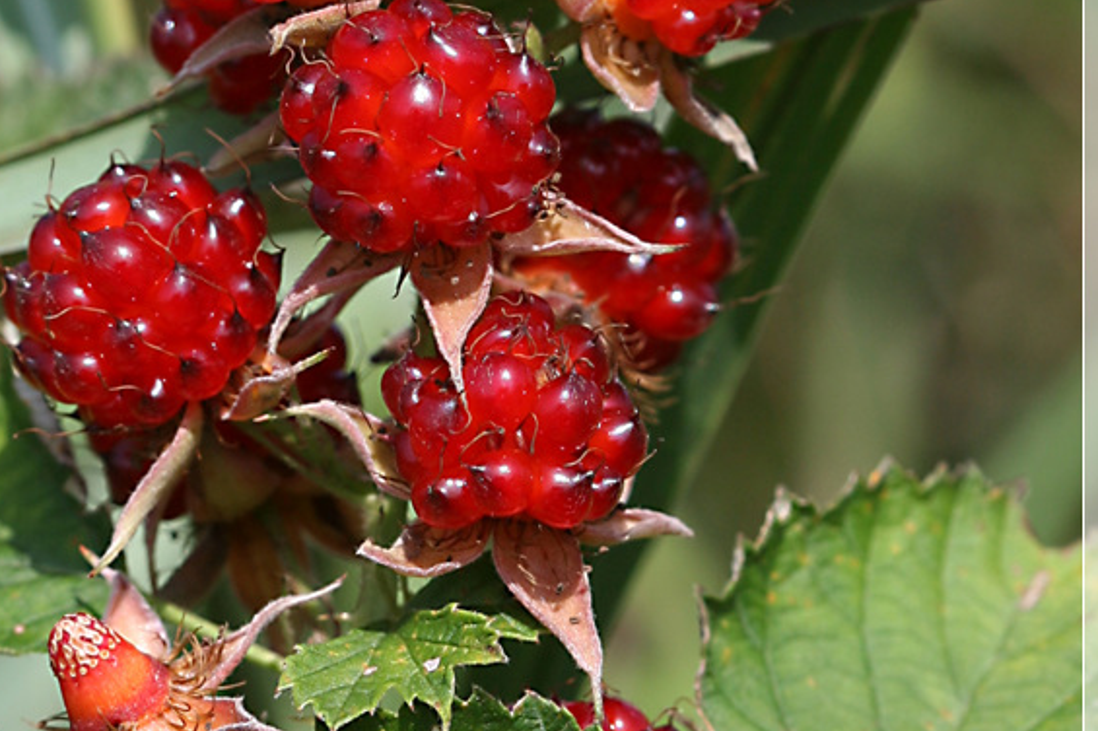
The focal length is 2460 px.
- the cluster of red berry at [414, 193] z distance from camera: 11.5 cm
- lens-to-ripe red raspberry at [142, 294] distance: 11.9 cm
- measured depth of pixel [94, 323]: 12.0 cm
